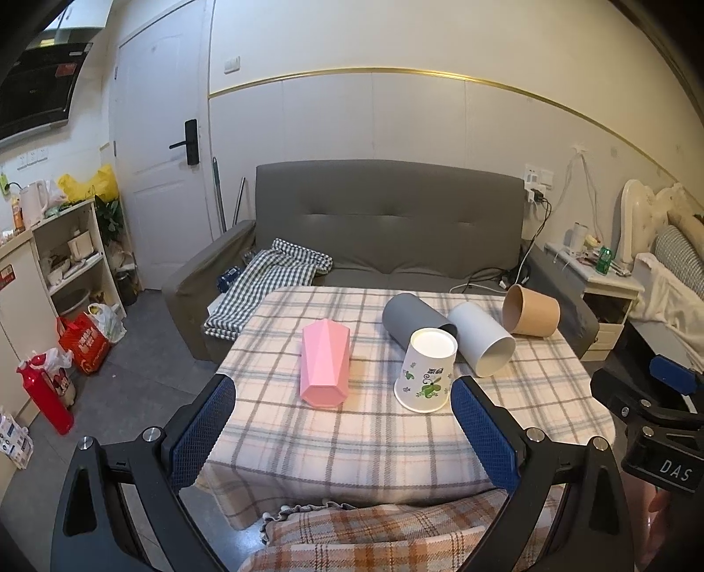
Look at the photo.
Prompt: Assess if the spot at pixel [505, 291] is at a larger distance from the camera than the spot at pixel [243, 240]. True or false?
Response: false

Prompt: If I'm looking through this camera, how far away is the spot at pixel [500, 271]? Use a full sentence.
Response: From the viewpoint of this photo, the spot at pixel [500, 271] is 97.4 centimeters away.

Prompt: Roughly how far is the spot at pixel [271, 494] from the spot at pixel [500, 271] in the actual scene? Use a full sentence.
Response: The real-world distance between the spot at pixel [271, 494] and the spot at pixel [500, 271] is approximately 109.0 centimeters.

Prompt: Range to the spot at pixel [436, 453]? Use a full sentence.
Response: The depth of the spot at pixel [436, 453] is 23.6 centimeters.

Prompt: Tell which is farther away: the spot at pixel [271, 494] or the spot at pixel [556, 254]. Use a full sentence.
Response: Ranking the spot at pixel [271, 494] and the spot at pixel [556, 254] by depth, the farther comes out as the spot at pixel [556, 254].

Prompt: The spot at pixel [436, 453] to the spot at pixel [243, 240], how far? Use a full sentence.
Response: From the spot at pixel [436, 453] to the spot at pixel [243, 240] it is 106.4 centimeters.

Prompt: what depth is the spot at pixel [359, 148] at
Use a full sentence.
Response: Along the camera's viewing axis, the spot at pixel [359, 148] is 98.4 centimeters out.

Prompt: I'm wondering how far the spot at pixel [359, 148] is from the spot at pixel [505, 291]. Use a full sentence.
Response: The actual distance between the spot at pixel [505, 291] and the spot at pixel [359, 148] is close to 81.9 centimeters.

